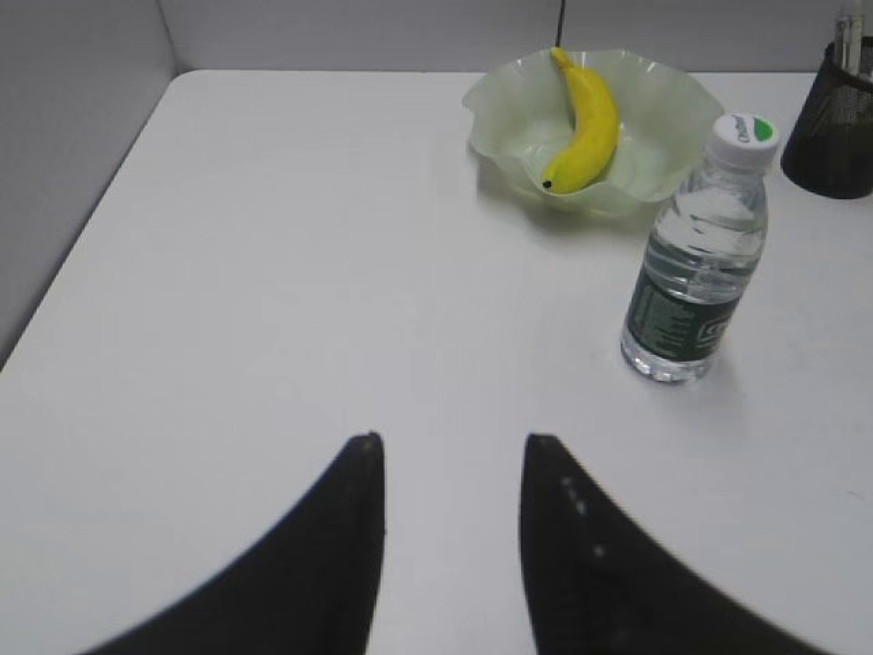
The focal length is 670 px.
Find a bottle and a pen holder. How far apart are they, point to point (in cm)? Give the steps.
Bottle: at (707, 235), depth ≈ 34.8 cm
Pen holder: at (828, 149), depth ≈ 53.9 cm
Gap across the image ≈ 19.3 cm
Depth gap = 53.9 - 34.8 = 19.1 cm
Distance = √(gap across the image² + depth gap²) = √(19.3² + 19.1²) = 27.2 cm
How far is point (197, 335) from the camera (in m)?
0.462
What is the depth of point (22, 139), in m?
0.471
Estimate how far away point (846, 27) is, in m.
0.518
